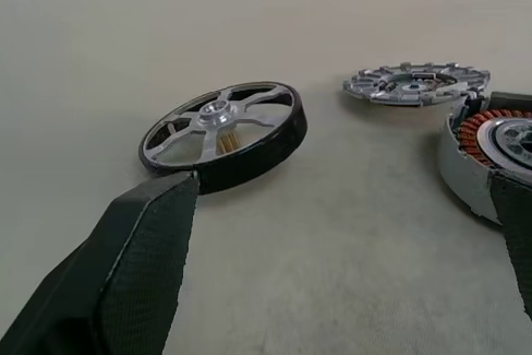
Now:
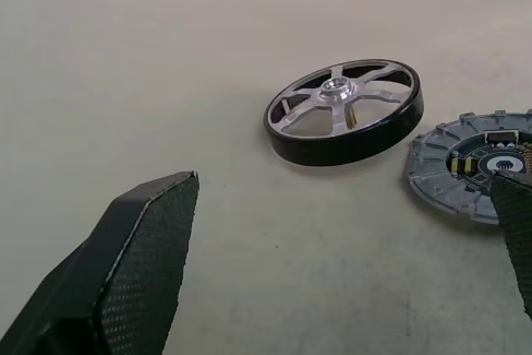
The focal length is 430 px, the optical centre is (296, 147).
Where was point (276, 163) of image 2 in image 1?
hidden
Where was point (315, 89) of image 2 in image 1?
[196, 112]
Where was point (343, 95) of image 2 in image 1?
[223, 119]
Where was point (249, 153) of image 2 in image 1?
[123, 182]
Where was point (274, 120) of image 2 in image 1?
[150, 146]
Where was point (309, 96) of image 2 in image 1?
[189, 120]
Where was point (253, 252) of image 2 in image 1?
hidden
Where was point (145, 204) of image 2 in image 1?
on the gripper
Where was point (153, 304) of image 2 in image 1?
on the gripper
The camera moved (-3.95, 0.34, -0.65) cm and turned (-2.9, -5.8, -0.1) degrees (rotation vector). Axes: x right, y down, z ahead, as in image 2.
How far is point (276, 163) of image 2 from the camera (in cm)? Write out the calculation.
In image 1: hidden, so can't triangulate
Depth by eye: about 22.2 cm
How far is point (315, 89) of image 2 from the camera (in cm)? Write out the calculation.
In image 1: (196, 112)
Lens distortion: small
With the camera's turn undone = (196, 112) rotated by (2.9, 5.8, 0.1) degrees = (241, 91)
Parallax in x = 241 - 315 = -74 px
Pixels from centre = 241 - 296 = -55 px
Depth = (focal length * move right - pixels from centre * move ahead) / parallax = (430 * (-3.95) - (-55) * (-0.65)) / (-74) = (-1698.5 - 35.75) / (-74) = -1734.25 / (-74) = 23.4 cm
